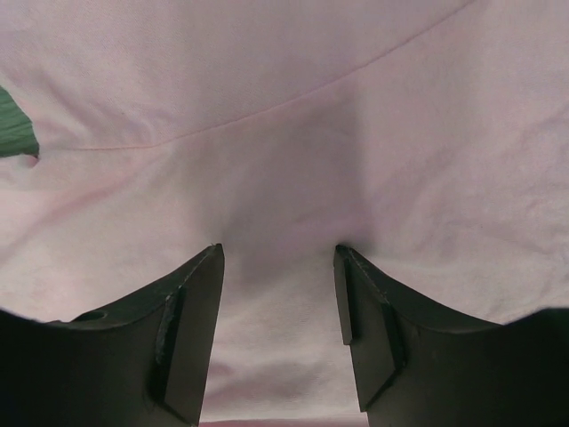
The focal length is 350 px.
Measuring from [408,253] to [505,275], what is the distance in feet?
0.13

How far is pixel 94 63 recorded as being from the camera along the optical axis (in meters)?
0.14

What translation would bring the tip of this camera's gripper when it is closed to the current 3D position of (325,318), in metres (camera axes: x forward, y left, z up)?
(0.010, -0.021, -0.030)

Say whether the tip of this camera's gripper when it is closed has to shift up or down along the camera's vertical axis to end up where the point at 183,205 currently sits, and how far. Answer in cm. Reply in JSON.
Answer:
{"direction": "up", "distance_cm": 2.1}

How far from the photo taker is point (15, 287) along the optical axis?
0.591 feet

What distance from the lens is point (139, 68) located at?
0.14 m

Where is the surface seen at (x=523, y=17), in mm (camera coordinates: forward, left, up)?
(114, -79, 65)

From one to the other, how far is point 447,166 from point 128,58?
0.434 feet

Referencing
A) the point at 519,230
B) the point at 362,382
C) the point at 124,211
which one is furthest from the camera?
the point at 124,211

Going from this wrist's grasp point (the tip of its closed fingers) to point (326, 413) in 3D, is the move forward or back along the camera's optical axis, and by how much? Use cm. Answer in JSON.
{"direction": "forward", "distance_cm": 2.4}

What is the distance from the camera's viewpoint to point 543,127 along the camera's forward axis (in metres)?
0.12

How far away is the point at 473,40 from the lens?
118 millimetres

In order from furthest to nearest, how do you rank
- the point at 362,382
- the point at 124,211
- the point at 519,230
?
the point at 124,211 > the point at 519,230 > the point at 362,382

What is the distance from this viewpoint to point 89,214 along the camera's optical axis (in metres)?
0.16

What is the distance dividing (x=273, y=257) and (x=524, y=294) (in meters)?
0.11

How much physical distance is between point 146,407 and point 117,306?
0.02 m

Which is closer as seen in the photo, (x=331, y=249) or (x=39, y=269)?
(x=331, y=249)

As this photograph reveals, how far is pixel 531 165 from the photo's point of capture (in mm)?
127

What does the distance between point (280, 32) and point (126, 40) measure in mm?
61

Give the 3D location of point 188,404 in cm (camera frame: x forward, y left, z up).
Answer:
(9.9, 2.8, -5.5)

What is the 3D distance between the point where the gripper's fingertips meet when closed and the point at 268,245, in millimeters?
7

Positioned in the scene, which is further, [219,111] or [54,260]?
[54,260]

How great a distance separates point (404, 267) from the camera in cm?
14.7

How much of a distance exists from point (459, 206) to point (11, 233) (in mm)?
207

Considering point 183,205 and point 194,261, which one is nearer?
point 194,261

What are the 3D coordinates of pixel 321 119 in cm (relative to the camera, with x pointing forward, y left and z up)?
(13.4, -1.4, 3.6)

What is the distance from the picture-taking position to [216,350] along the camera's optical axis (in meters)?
0.17
